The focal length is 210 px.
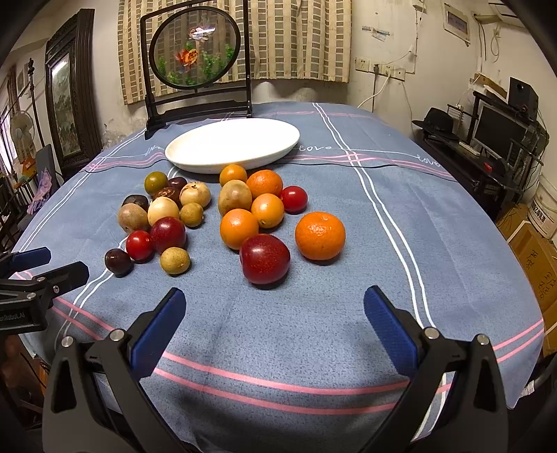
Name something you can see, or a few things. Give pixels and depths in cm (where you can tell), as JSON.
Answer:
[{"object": "mandarin", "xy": [319, 235], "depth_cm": 17.3}, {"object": "red plum", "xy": [265, 259], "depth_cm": 15.7}, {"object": "monitor", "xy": [498, 132]}, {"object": "black stand", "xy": [197, 52], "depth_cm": 46.0}]

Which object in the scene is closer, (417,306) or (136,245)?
(417,306)

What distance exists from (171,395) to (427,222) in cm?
31.2

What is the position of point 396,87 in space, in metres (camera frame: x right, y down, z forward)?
(0.761, -0.878, 0.978)

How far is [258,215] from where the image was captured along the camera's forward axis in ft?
0.692

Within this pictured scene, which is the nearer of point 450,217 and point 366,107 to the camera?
point 450,217

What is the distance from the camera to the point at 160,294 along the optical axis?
161mm

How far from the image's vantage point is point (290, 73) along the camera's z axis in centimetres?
96.4

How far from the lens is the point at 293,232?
222 mm

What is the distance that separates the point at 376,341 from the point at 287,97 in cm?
130.8

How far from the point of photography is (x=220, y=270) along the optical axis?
0.187 m

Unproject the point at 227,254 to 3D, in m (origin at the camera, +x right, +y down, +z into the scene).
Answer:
(-0.046, 0.026, 0.200)

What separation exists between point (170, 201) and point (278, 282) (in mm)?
149

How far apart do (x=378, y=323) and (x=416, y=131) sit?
156.0 cm

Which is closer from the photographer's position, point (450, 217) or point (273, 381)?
point (273, 381)

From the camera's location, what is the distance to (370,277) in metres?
0.172

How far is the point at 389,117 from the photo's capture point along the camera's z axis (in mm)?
1110

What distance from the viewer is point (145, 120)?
117.9cm
